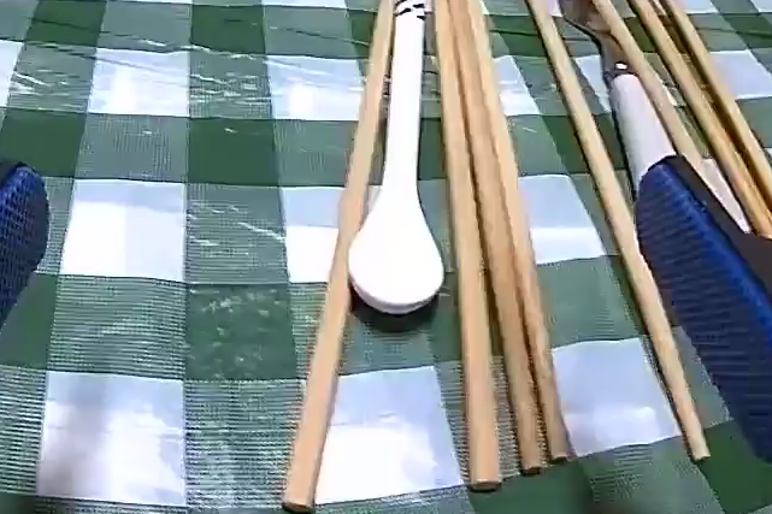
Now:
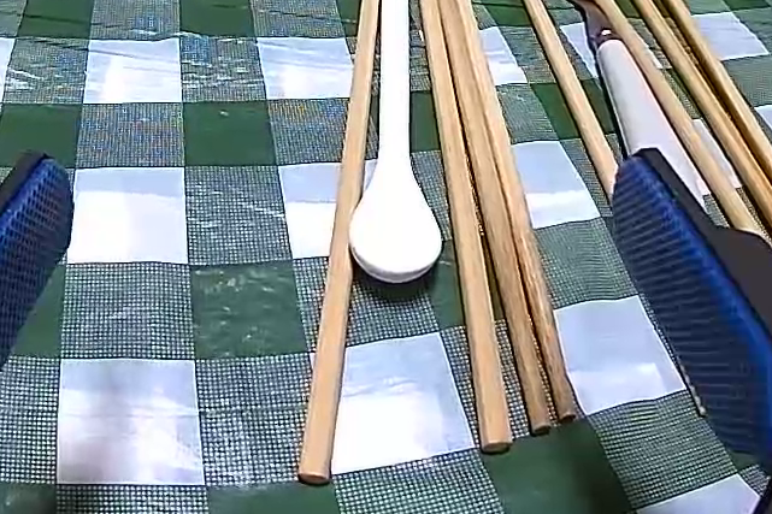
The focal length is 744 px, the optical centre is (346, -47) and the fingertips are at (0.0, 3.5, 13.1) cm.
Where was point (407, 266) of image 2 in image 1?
[406, 298]
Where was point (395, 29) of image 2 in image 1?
[408, 53]
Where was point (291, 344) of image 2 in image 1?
[283, 369]
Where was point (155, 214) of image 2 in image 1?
[154, 230]
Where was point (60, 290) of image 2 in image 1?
[49, 303]
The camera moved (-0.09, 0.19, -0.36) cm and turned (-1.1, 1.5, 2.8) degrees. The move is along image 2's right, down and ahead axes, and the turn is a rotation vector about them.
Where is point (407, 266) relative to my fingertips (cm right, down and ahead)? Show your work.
In image 1: (406, 298)
Lens distortion: too large to triangulate
Depth by eye ~ 16.2 cm
Right of the camera ~ 1.4 cm
Down from the camera ~ 7.3 cm
From the fingertips = (right, down, depth) - fingertips = (1.4, 7.3, 16.2) - (0.0, 3.5, 13.1) = (1.4, 3.8, 3.1) cm
Between the fingers? no
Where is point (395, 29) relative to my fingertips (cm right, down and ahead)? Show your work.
In image 1: (408, 53)
Lens distortion: small
With the camera's turn undone = (408, 53) rotated by (1.1, -1.5, -2.8) degrees = (393, 36)
Parallax in y = 36 - 29 = 7 px, too small to triangulate
Depth by eye ~ 25.7 cm
Right of the camera = (x - centre x) * depth / focal length = (395 - 346) * 25.7 / 744 = 1.7 cm
Down from the camera = (y - centre y) * depth / focal length = (29 - (-47)) * 25.7 / 744 = 2.6 cm
From the fingertips = (right, down, depth) - fingertips = (1.7, 2.6, 25.7) - (0.0, 3.5, 13.1) = (1.7, -0.9, 12.6) cm
Between the fingers? no
